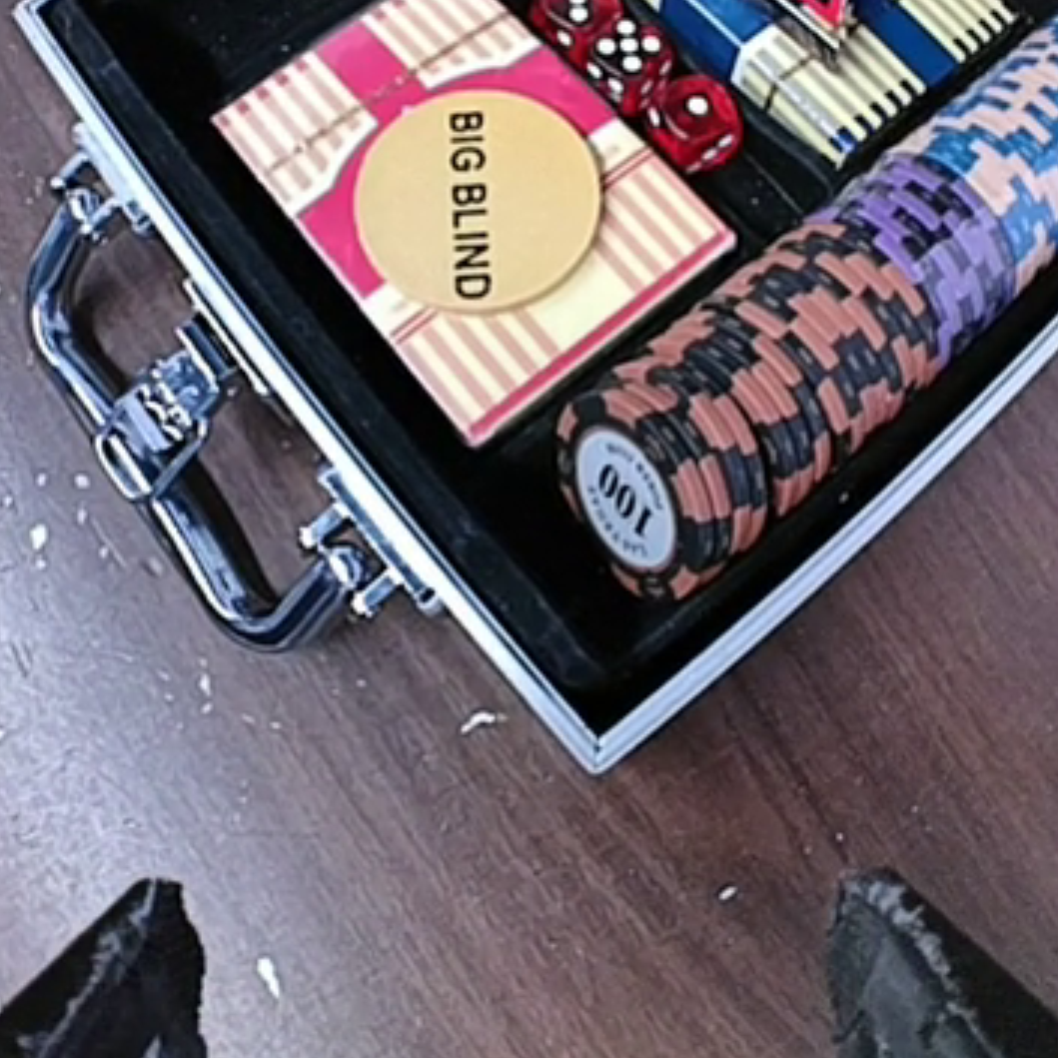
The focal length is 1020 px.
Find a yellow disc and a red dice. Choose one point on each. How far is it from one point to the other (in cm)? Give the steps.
Yellow disc: at (481, 196), depth ≈ 19.1 cm
Red dice: at (696, 127), depth ≈ 20.6 cm
Gap across the image ≈ 4.8 cm
Depth gap = 20.6 - 19.1 = 1.5 cm
Distance = sqrt(gap across the image^2 + depth gap^2) = sqrt(4.8^2 + 1.5^2) = 5.0 cm
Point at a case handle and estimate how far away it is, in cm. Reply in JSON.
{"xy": [148, 427], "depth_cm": 18.6}
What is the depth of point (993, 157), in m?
0.174
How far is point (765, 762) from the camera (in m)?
0.187
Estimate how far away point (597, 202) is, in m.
0.190
